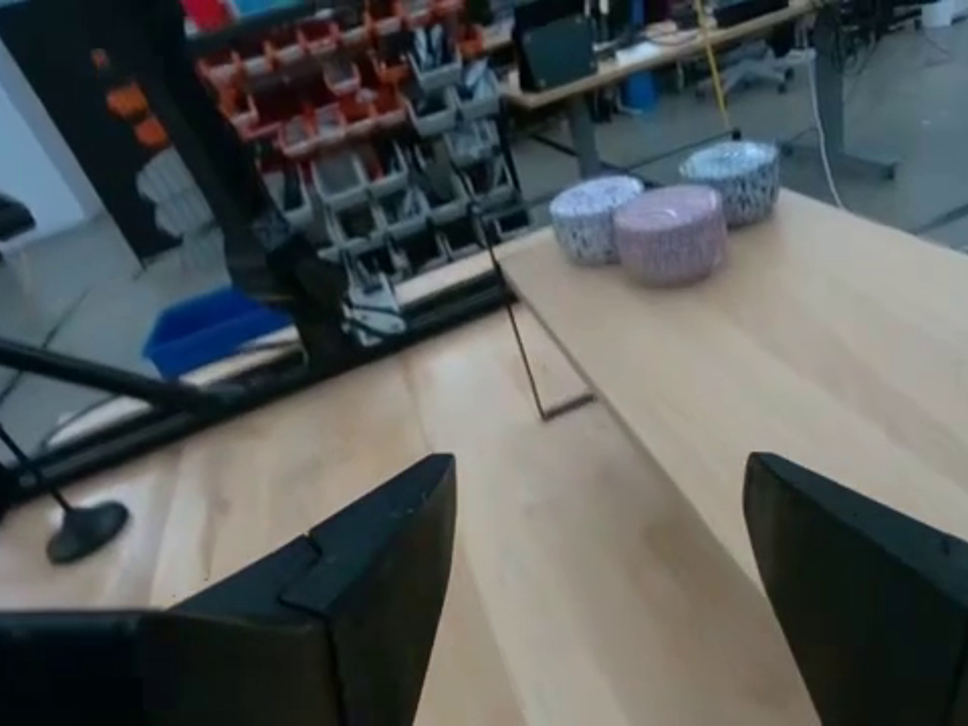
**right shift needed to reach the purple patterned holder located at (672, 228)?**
Yes

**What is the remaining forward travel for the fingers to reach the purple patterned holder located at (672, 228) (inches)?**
10.1 inches

